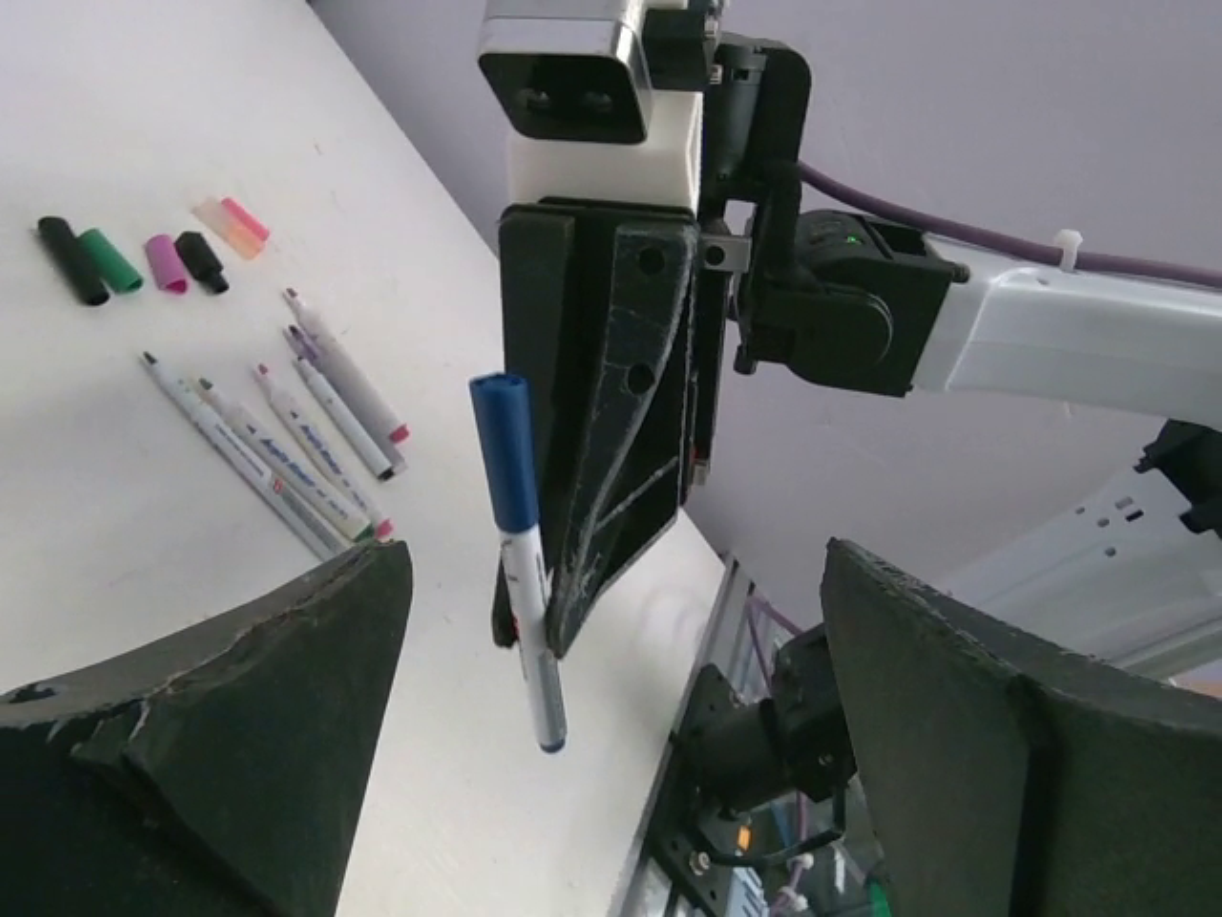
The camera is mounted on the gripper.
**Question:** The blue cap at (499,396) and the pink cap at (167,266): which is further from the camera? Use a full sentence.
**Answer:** Between the blue cap at (499,396) and the pink cap at (167,266), the greater distance from the camera belongs to the pink cap.

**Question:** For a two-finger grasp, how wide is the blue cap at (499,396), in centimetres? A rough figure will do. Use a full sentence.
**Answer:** From the image, the width of the blue cap at (499,396) is estimated at 1 centimetre.

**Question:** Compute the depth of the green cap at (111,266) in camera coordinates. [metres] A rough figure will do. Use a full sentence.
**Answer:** The estimated depth of the green cap at (111,266) from the camera is 0.34 metres.

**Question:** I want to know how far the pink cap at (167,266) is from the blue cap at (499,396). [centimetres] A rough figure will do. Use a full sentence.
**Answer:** The segment joining the pink cap at (167,266) and the blue cap at (499,396) has a length of 31 centimetres.

